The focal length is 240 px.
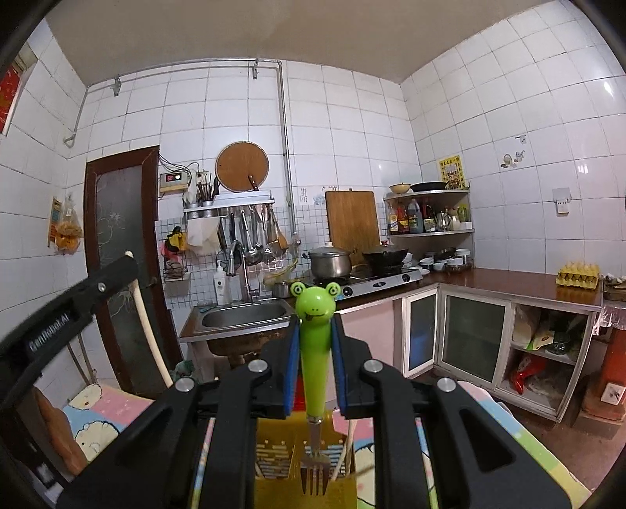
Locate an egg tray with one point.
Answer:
(579,274)

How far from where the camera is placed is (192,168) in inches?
54.82

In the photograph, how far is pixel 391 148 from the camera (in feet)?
6.471

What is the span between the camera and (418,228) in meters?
1.802

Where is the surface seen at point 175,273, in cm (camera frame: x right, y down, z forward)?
(-80.3, 9.5, 123.7)

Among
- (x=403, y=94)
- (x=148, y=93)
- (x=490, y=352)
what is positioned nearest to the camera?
(x=490, y=352)

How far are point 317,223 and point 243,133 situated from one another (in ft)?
2.825

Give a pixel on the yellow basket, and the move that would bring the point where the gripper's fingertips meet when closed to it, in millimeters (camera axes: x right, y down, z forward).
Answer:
[273,462], offset (-57, 250, 114)

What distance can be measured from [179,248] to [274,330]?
28.09 inches

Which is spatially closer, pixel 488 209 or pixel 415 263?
pixel 488 209

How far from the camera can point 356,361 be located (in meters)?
0.080

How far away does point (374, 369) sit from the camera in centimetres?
7.2

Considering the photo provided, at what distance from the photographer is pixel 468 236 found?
1702mm

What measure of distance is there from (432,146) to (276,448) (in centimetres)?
238.5

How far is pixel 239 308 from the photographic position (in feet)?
4.395

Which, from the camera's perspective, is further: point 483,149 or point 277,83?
point 277,83

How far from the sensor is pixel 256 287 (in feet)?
5.055

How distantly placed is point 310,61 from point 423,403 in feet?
7.828

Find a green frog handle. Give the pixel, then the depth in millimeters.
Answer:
(314, 352), 107 millimeters

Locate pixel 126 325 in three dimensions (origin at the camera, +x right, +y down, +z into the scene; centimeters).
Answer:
(-133.9, 49.1, 128.4)
